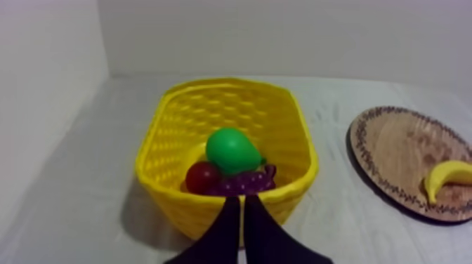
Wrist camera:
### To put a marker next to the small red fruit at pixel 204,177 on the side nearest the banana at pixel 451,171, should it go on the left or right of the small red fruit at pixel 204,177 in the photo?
right

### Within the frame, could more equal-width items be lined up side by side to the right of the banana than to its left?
no

